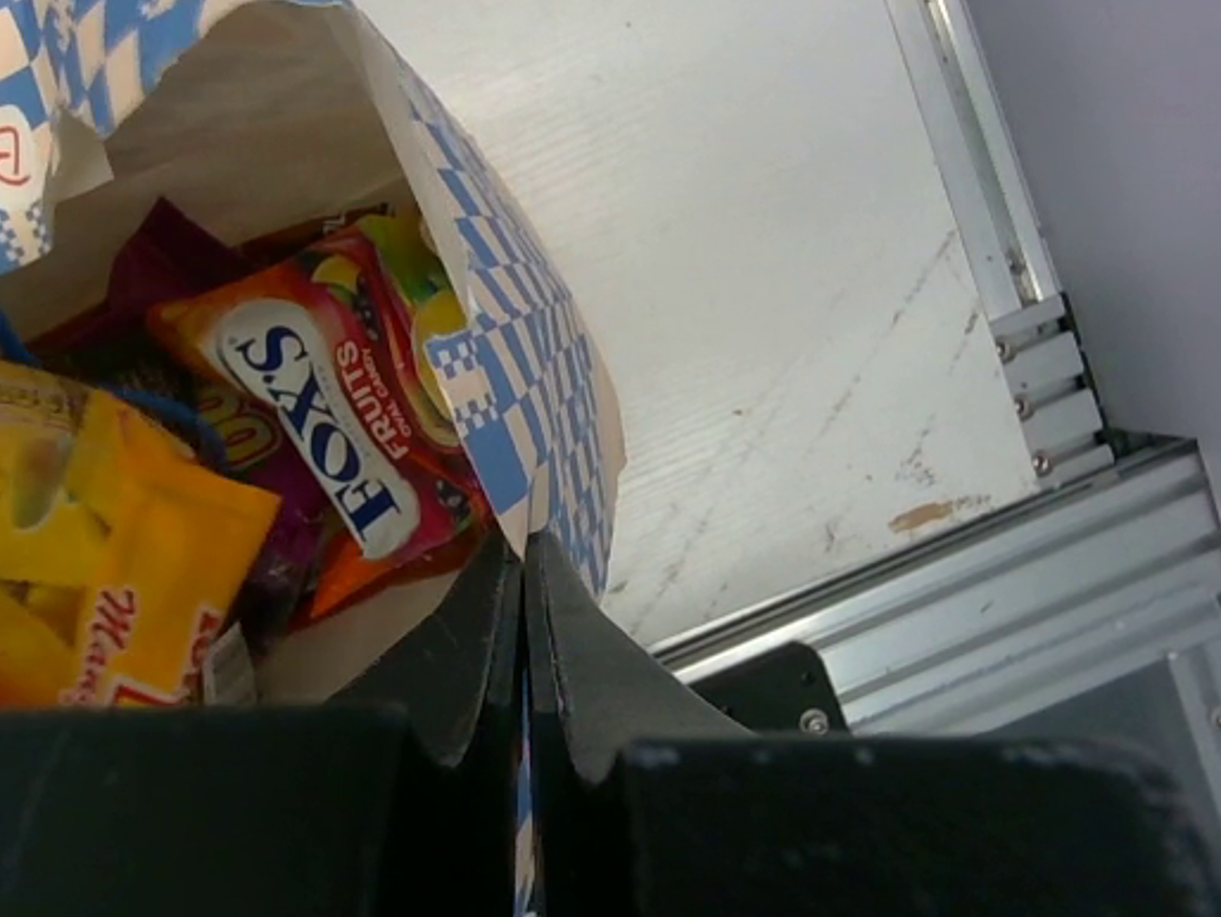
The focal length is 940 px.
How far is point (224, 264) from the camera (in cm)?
34.7
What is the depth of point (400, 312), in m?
0.338
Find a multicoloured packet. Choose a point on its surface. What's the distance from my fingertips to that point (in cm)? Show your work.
Where the fingertips would meet: at (523, 555), depth: about 14.9 cm
Multicoloured packet: at (319, 333), depth: about 31.4 cm
Forward = object depth - fingertip depth = 31.4 - 14.9 = 16.5 cm
Right of the fingertips: about -7.0 cm
Down from the fingertips: about -5.4 cm
Straight-line distance = sqrt(forward^2 + right^2 + down^2) = sqrt(16.5^2 + (-7.0)^2 + (-5.4)^2) = 18.7 cm
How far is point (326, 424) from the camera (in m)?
0.313
